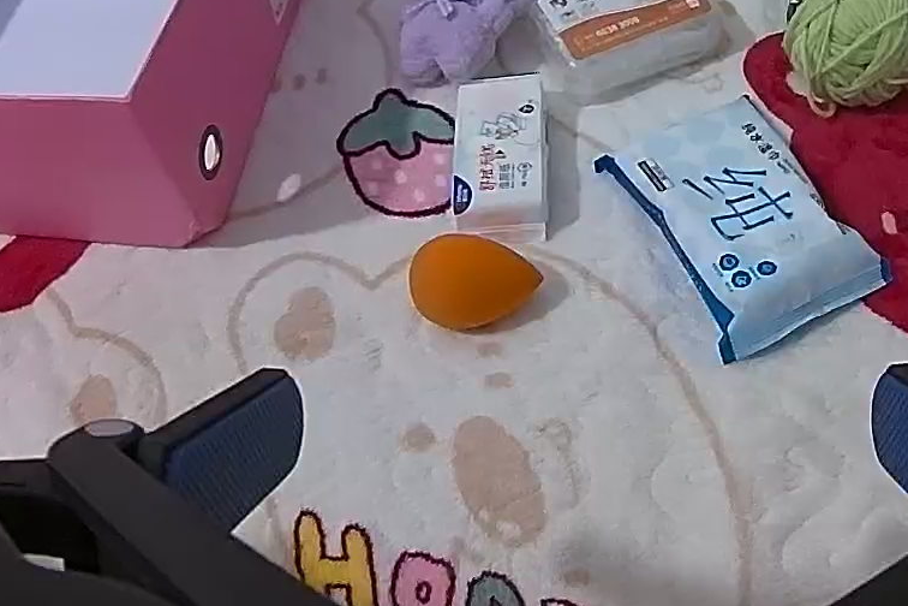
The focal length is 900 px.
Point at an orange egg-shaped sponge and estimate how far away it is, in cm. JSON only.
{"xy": [472, 281], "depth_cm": 36.9}
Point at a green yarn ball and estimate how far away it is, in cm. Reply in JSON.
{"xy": [856, 9], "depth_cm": 40.0}
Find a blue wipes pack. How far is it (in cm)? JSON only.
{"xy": [742, 231], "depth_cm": 38.1}
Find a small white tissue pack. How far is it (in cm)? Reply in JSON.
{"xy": [502, 159], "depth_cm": 41.3}
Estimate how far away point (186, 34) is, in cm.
37.9
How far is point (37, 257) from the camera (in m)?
0.407
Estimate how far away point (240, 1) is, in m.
0.428
